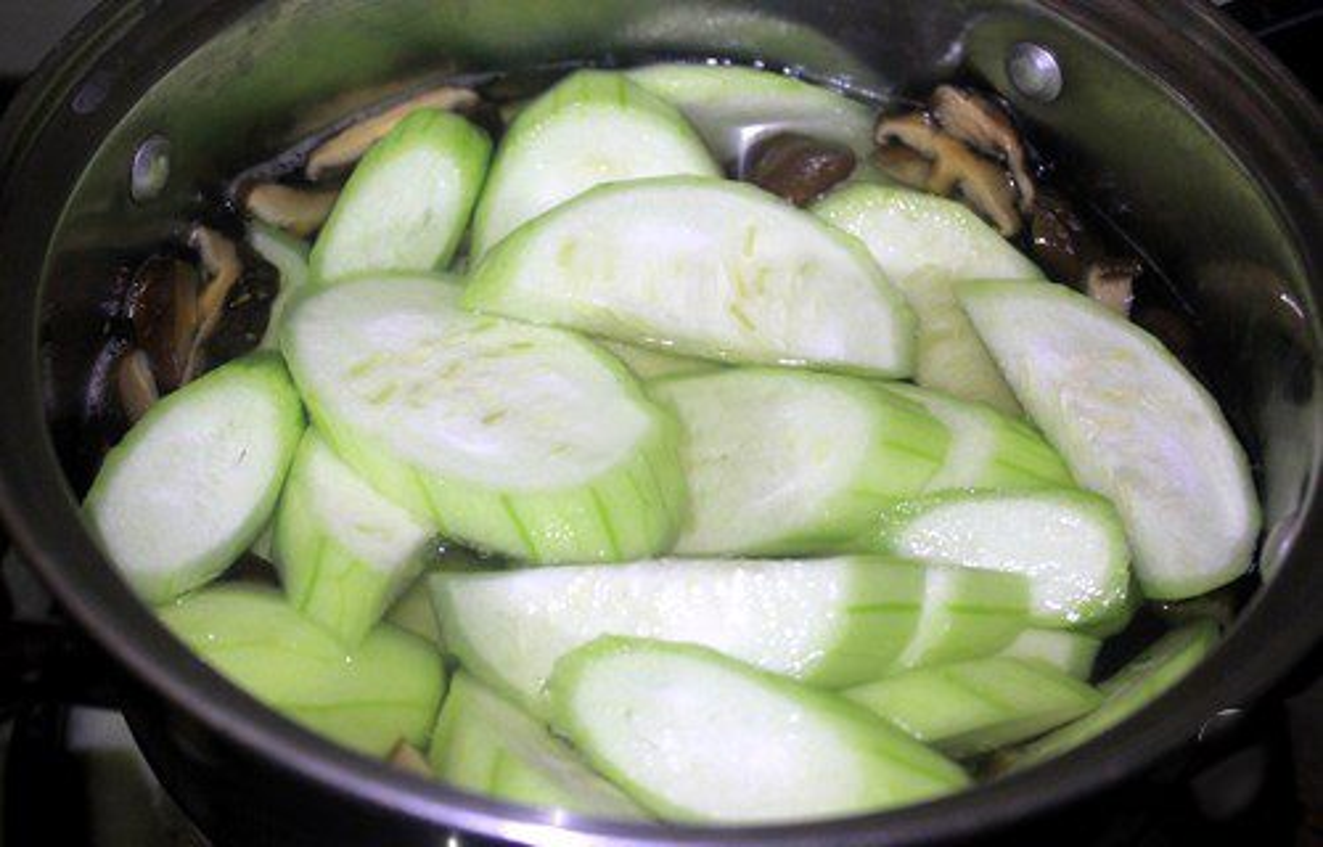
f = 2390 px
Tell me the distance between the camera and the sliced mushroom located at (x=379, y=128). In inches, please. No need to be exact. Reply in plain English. Estimated at 17 inches.
